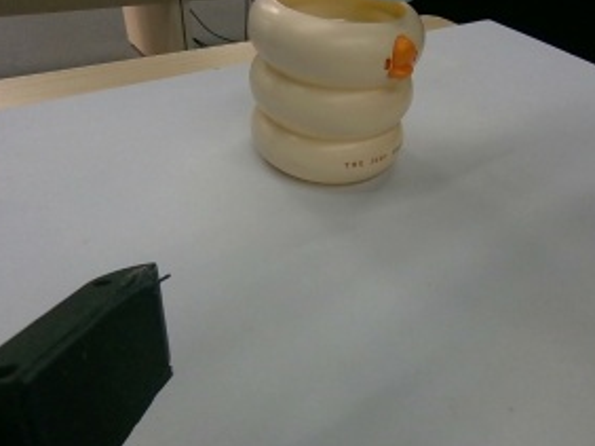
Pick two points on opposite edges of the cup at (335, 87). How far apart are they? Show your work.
Actual size: about 9.6 cm
Edges: (252, 87), (412, 87)
Size in pixels = 412 - 252 = 160 px
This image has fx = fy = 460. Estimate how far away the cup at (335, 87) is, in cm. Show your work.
Distance = focal length * actual size / size in pixels = 460 * 9.6 / 160 = 27.6 cm
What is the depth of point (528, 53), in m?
0.533
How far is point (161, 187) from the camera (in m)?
0.282
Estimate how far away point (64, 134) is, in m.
0.310
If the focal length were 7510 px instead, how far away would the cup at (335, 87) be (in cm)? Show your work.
Distance = focal length * actual size / size in pixels = 7510 * 9.6 / 160 = 450.6 cm
